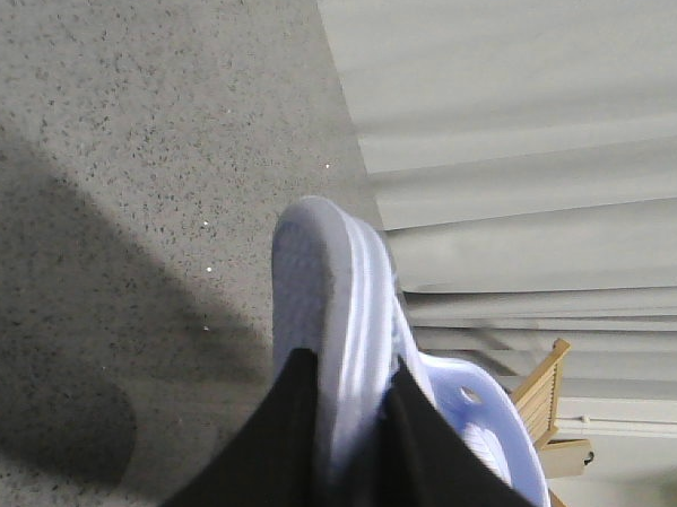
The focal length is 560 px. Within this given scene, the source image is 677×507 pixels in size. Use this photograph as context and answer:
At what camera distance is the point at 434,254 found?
88.8 centimetres

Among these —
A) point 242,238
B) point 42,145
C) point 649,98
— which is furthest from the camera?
point 649,98

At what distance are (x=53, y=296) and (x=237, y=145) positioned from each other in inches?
7.13

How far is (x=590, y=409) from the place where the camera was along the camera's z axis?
1.292 metres

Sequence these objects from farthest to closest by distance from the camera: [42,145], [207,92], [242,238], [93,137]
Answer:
[242,238] → [207,92] → [93,137] → [42,145]

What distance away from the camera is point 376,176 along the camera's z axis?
74.6 cm

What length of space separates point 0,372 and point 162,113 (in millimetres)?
148

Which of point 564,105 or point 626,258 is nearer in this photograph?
point 564,105

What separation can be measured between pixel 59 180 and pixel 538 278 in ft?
2.653

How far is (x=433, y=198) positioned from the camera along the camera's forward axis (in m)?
0.772

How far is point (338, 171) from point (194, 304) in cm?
31.4

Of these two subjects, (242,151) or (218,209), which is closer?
(218,209)

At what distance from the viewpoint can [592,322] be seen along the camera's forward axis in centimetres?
100.6

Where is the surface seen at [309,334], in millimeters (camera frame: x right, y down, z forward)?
(-6, 18, 121)

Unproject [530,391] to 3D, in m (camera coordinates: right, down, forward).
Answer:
(0.327, 0.234, 0.958)

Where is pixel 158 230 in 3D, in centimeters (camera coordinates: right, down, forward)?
(-9.1, -1.2, 28.3)

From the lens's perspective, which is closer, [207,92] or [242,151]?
[207,92]

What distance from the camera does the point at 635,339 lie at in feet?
3.375

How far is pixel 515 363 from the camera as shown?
1.172m

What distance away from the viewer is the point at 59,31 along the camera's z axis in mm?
222

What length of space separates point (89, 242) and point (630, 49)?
1.866 feet

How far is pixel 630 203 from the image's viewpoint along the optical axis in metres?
0.744

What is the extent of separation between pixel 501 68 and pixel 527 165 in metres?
0.159
